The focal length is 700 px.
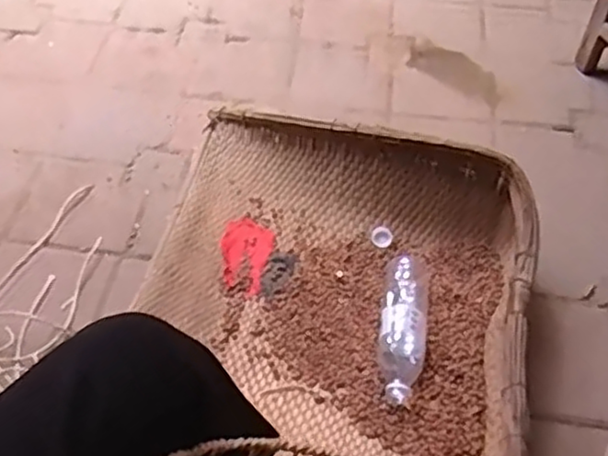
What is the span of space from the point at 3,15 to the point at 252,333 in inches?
39.39

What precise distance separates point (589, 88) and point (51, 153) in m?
1.08

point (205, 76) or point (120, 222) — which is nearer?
point (120, 222)

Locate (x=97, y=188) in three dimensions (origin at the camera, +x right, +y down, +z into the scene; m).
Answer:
(-0.362, -0.068, 1.212)

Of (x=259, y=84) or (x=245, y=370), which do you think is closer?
(x=245, y=370)

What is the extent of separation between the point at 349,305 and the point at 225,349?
0.647 ft

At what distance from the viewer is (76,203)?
118.2 cm

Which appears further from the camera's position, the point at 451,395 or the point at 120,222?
the point at 120,222

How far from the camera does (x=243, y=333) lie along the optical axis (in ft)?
3.30

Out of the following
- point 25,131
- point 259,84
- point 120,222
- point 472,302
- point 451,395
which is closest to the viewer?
point 451,395

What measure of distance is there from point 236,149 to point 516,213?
481mm

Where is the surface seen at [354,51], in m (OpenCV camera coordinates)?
(0.112, -0.391, 1.536)

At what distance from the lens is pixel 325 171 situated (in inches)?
45.94

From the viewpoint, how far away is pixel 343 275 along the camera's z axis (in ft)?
3.55

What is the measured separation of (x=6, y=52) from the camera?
1.46 meters

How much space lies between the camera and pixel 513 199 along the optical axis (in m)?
1.05

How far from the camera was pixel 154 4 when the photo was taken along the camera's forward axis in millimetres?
1616

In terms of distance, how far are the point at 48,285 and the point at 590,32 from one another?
1.16 m

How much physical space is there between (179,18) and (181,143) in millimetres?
417

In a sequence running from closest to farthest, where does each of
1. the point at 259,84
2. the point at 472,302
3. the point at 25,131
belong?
the point at 472,302 → the point at 25,131 → the point at 259,84

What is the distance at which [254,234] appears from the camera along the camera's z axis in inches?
44.17

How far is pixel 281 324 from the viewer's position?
1.02 metres

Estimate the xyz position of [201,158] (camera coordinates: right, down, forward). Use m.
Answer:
(-0.178, -0.121, 1.211)
